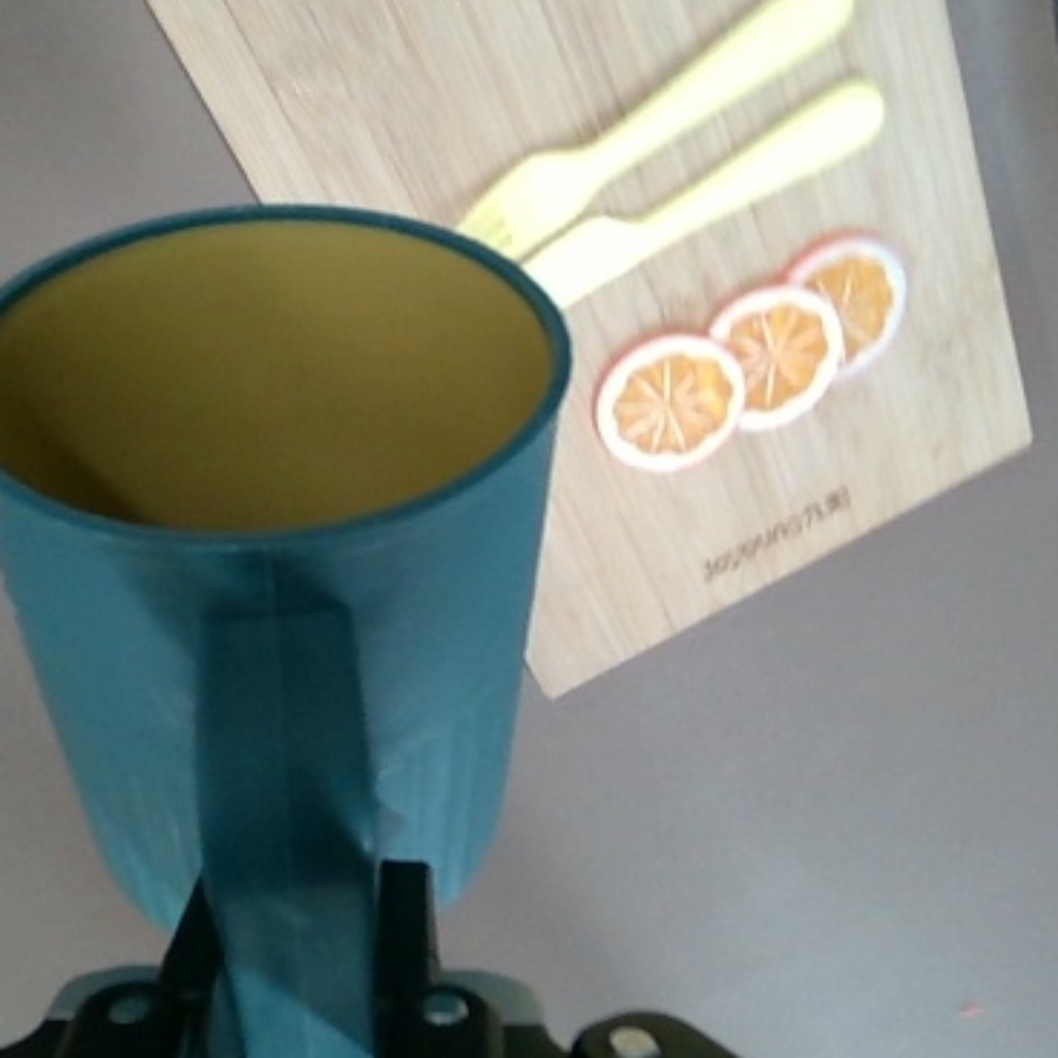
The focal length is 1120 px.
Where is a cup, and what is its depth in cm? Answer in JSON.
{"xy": [248, 435], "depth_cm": 19.9}
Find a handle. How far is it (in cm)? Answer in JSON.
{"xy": [806, 15], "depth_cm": 36.5}
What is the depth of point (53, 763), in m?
0.483
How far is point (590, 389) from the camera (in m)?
0.426
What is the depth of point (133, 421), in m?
0.188
